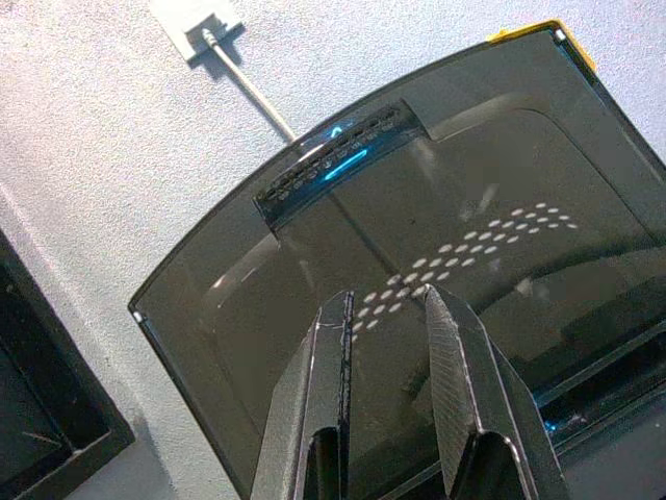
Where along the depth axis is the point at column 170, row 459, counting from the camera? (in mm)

around 502 millimeters

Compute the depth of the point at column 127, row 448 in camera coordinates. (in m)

around 0.450 meters

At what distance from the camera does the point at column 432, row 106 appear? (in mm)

around 360 millimeters

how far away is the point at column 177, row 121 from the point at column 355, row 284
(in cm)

around 39.3 centimeters

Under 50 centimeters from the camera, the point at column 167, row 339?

yes

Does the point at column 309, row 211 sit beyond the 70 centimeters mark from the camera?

no

